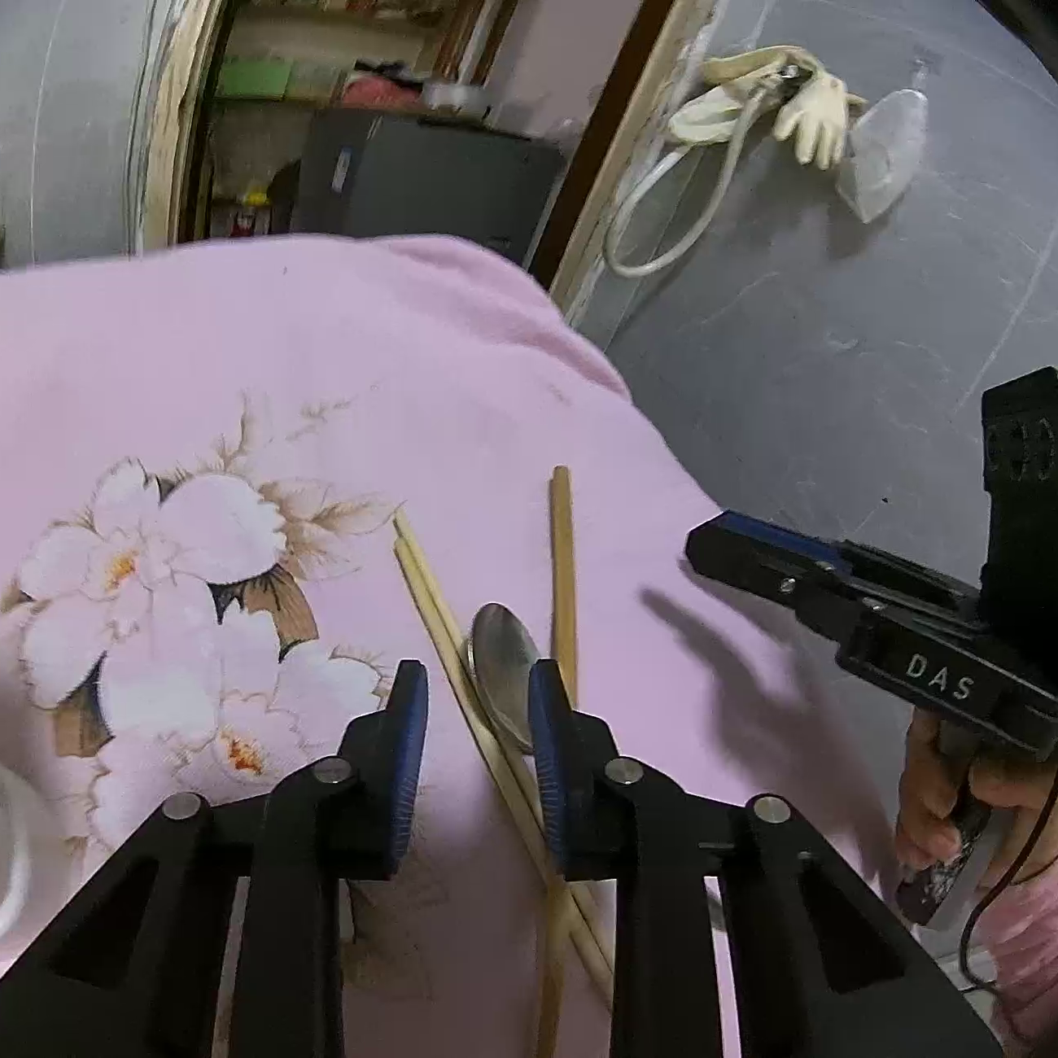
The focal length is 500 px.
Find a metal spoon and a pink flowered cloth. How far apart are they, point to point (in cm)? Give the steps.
Metal spoon: pixel (503, 652), depth ≈ 15.1 cm
Pink flowered cloth: pixel (105, 538), depth ≈ 13.7 cm
Gap in the image plane ≈ 14.0 cm
Depth gap = 15.1 − 13.7 = 1.4 cm
Straight-line distance = √(gap in the image plane² + depth gap²) = √(14.0² + 1.4²) = 14.1 cm
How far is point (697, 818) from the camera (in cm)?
6.3
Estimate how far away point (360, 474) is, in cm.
19.6
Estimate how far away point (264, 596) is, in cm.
14.8
